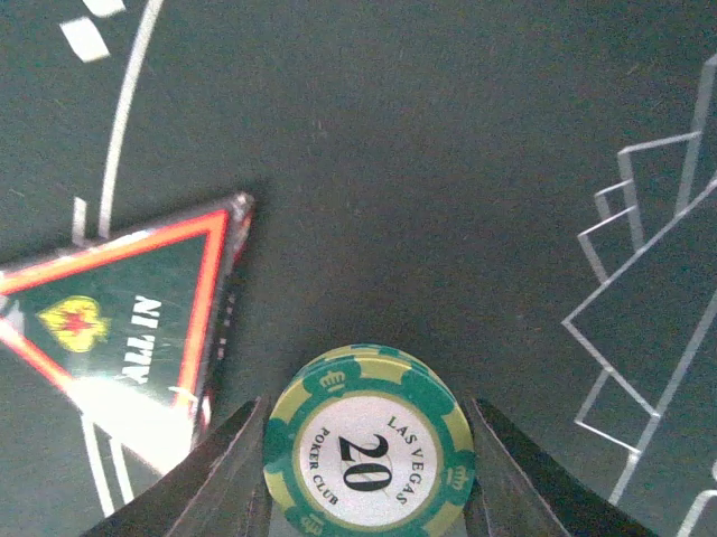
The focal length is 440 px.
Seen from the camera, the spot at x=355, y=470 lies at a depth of 0.081m.
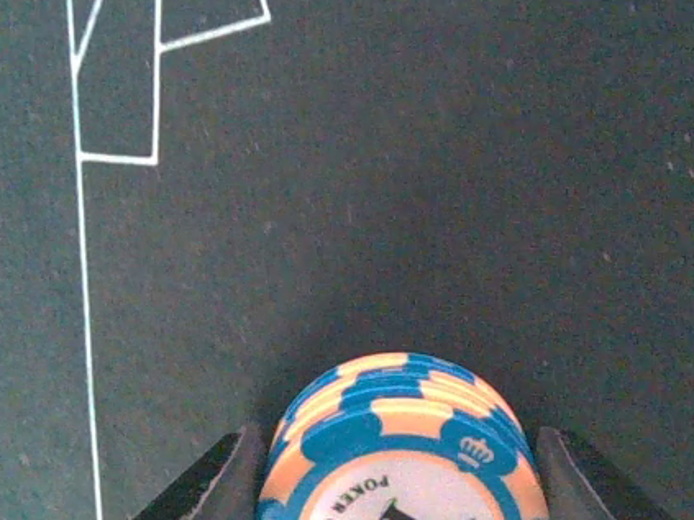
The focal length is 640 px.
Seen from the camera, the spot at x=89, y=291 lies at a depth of 0.099m.
